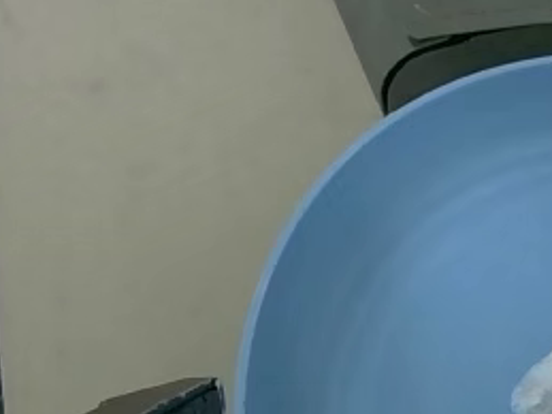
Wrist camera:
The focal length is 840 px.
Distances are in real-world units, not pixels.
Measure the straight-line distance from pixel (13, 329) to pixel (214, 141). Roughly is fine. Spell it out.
seven centimetres
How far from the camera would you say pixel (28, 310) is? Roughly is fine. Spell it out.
twenty centimetres
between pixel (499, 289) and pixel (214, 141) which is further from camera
pixel (214, 141)
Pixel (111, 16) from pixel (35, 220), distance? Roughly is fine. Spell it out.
seven centimetres
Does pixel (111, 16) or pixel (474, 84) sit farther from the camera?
pixel (111, 16)
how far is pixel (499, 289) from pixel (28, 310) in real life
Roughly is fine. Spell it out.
eleven centimetres
